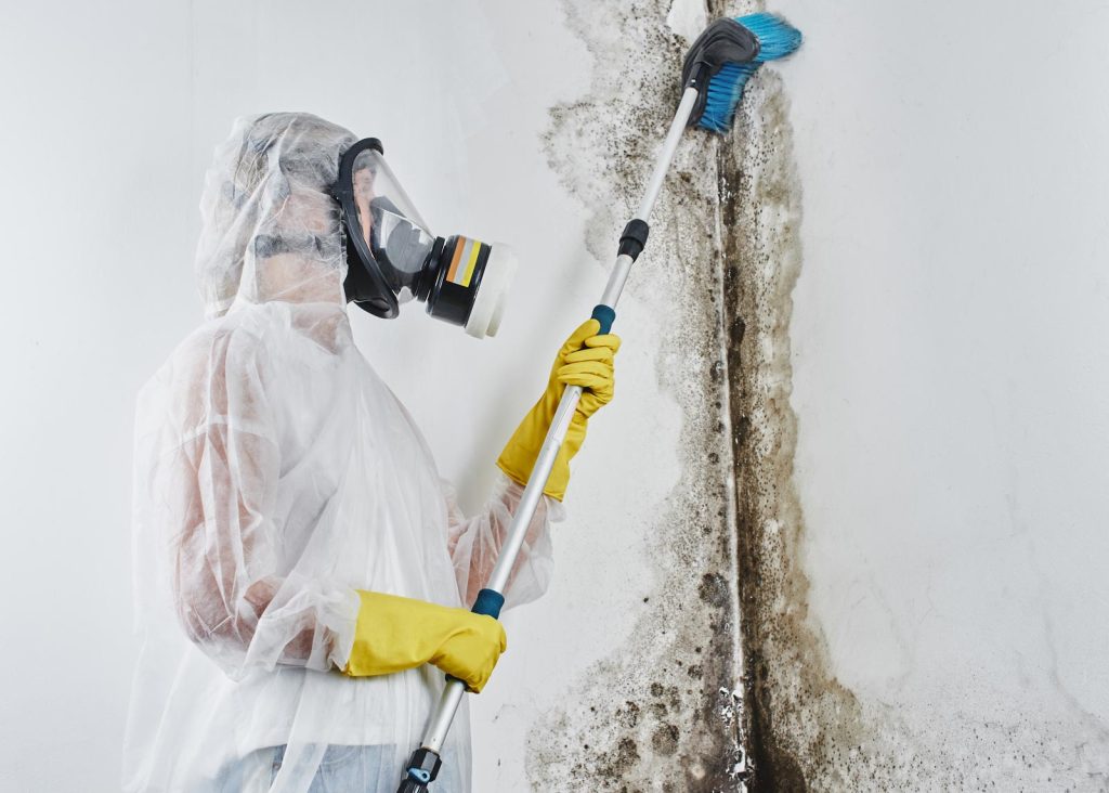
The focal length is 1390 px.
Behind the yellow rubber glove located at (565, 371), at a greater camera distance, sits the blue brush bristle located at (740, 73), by 0.25m.
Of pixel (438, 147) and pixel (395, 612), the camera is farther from pixel (438, 147).
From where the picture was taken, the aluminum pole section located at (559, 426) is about 1.55m away.
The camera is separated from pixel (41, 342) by 1.42m.
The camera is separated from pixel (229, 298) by 1.42m.
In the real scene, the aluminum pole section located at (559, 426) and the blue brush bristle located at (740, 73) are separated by 0.59m, point to point.
